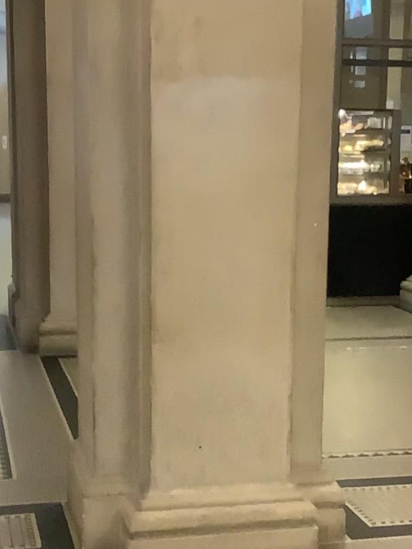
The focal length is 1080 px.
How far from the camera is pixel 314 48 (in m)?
3.96

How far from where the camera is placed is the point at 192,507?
386 cm

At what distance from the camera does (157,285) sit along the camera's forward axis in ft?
12.3

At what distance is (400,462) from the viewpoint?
487cm

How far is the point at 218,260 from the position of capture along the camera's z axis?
378cm

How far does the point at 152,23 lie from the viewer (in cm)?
364

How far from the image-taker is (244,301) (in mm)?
3834

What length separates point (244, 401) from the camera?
12.8 ft

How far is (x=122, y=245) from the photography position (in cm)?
378
